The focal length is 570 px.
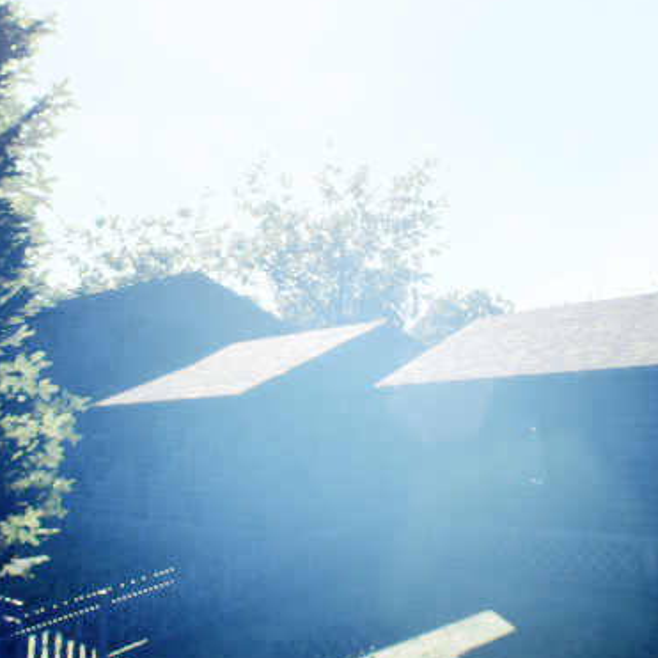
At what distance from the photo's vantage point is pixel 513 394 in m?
13.3

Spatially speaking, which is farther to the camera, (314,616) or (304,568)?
(304,568)

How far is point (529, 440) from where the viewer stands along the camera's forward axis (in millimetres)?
19722

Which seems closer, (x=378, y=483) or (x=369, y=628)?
(x=369, y=628)

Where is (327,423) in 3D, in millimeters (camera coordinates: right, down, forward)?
(44, 2716, 17017)

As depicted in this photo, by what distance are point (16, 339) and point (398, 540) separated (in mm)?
11129

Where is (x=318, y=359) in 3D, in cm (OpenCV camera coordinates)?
(-21, 82, 1625)

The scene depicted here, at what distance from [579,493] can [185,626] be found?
27.4 feet

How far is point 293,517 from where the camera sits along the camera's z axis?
615 inches

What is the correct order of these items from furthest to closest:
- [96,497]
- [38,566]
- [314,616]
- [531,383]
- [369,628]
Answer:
[96,497] > [38,566] > [531,383] > [314,616] > [369,628]

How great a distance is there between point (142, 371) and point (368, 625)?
1457 centimetres

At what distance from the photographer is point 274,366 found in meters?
16.2

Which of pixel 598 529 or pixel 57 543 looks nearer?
pixel 598 529

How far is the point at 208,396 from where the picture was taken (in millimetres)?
14628

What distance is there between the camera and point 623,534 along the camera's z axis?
11.5m

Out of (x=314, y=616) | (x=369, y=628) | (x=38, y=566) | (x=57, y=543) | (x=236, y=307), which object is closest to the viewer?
(x=369, y=628)

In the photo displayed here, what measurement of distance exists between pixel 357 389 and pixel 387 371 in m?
1.84

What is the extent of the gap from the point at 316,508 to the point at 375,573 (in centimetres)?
268

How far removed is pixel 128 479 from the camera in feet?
61.7

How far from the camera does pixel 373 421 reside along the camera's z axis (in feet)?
61.5

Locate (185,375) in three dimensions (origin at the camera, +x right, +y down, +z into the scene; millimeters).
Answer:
(-4467, 1415, 18983)

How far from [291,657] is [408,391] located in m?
11.5

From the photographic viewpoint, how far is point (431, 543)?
1666 centimetres
